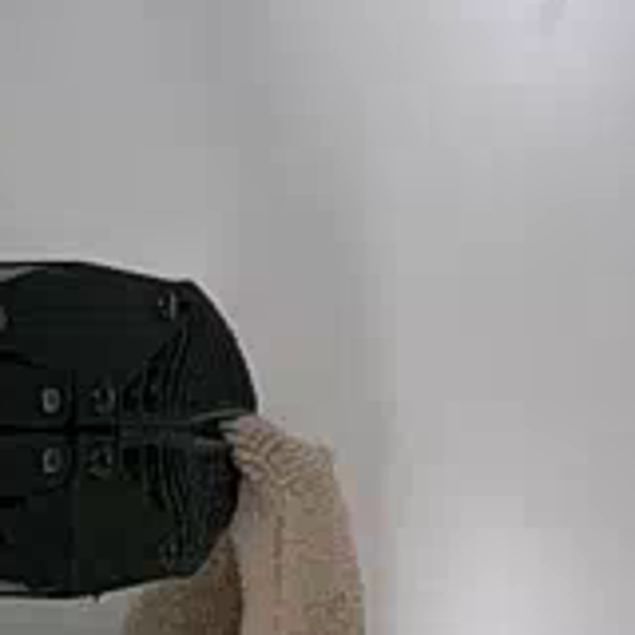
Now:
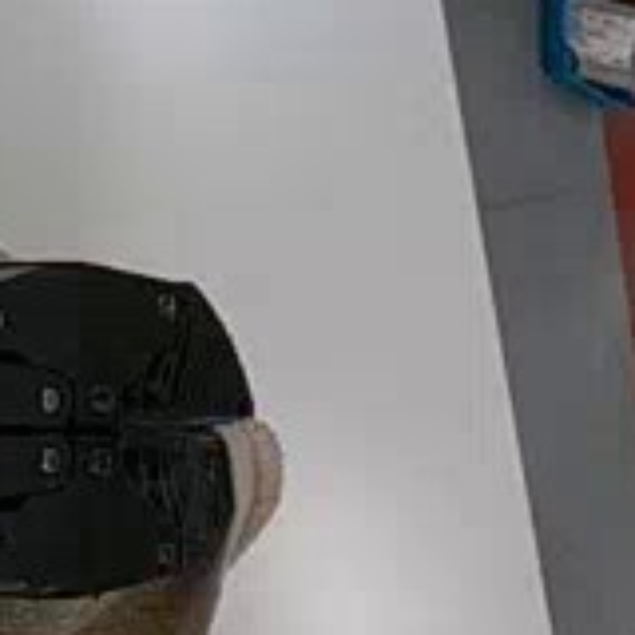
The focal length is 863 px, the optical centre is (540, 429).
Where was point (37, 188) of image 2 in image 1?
[472, 401]
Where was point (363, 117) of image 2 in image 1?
out of view
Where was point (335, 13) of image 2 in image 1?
out of view
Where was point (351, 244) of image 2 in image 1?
out of view
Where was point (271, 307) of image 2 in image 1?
[622, 526]
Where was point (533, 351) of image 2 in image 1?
out of view
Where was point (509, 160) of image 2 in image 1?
out of view
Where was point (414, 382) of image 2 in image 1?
out of view
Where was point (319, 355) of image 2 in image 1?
out of view
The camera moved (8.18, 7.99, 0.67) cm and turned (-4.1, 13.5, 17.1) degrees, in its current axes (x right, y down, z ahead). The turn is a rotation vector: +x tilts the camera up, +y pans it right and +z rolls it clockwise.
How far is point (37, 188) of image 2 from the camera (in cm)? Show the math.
Match in image 1: (472, 401)
Lens distortion: small
Without the rotation = (472, 401) rotated by (4.1, -13.5, -17.1) degrees = (247, 390)
Disparity in x = 247 - 37 = 210 px
Pixels from centre = 247 - 540 = -293 px
Depth = (focal length * move right - pixels from centre * move ahead) / disparity = (863 * 8.18 - (-293) * 0.67) / 210 = (7059.34 - (-196.31)) / 210 = 7255.65 / 210 = 34.6 cm
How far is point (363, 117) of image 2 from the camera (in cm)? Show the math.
Match in image 1: out of view, so can't triangulate
Depth: about 47.3 cm
